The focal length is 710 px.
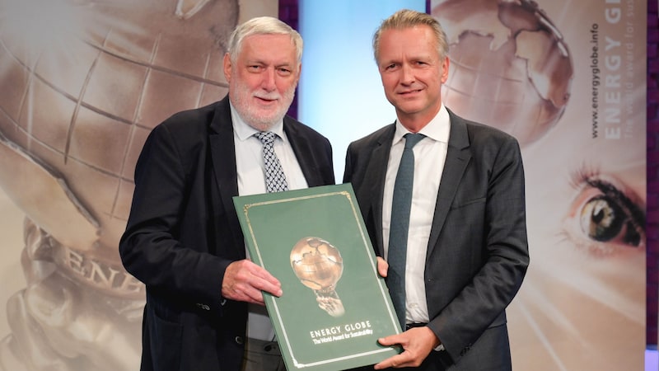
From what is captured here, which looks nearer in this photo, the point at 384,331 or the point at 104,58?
the point at 384,331

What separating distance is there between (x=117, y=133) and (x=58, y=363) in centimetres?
139

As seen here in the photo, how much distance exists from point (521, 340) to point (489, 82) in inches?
57.8

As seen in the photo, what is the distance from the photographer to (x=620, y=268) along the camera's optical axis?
4.00 metres

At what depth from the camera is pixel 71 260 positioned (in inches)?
163

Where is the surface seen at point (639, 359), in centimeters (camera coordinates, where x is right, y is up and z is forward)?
(175, -98, 401)

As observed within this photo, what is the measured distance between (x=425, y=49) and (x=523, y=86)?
1.84m

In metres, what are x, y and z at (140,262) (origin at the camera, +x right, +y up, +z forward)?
(-0.58, -0.24, 2.17)

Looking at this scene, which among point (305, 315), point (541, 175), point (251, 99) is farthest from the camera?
point (541, 175)

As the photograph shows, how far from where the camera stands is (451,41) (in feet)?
13.1

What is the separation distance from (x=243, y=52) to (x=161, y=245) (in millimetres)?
699

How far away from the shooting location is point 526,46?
400 centimetres

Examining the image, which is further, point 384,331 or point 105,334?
point 105,334

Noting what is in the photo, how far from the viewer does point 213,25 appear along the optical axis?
13.1ft

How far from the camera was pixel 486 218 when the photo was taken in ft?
7.32

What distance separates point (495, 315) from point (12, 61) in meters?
3.15

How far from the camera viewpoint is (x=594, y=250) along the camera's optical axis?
4.01 m

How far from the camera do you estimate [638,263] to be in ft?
13.1

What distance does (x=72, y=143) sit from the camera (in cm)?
405

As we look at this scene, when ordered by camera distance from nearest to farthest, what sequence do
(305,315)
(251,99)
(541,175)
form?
(305,315) → (251,99) → (541,175)

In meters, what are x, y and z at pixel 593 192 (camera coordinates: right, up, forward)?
(1.49, -0.04, 3.99)

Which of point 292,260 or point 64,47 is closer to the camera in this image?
point 292,260

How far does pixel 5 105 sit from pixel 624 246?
3.60 m
